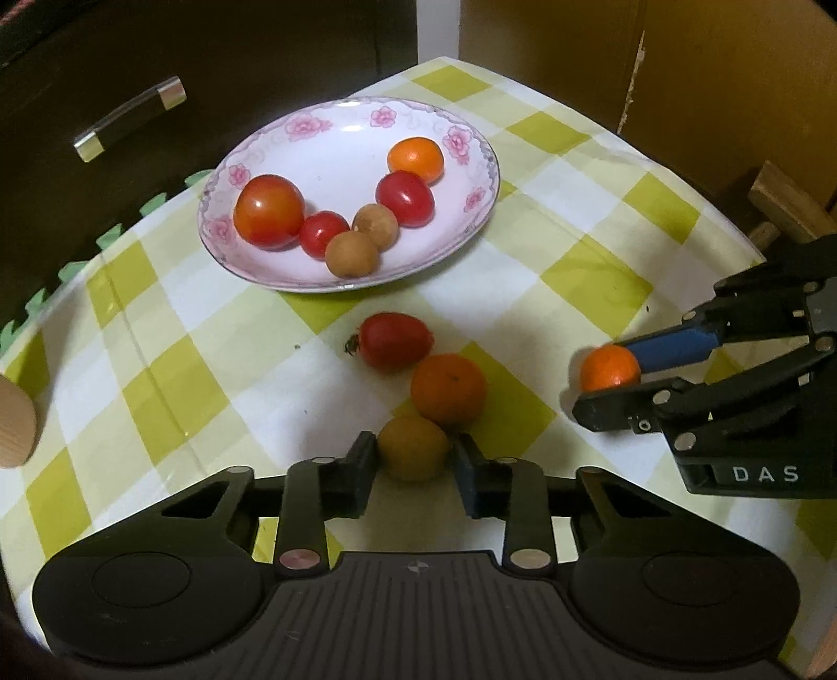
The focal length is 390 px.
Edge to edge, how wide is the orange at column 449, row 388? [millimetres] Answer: Around 32 millimetres, I'd say.
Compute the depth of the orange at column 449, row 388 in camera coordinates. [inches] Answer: Approximately 6 inches.
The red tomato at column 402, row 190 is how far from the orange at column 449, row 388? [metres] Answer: I get 0.11 metres.
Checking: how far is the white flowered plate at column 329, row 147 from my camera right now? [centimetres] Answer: 25 centimetres, roughly.
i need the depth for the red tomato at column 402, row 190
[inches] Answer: It's 8 inches away.
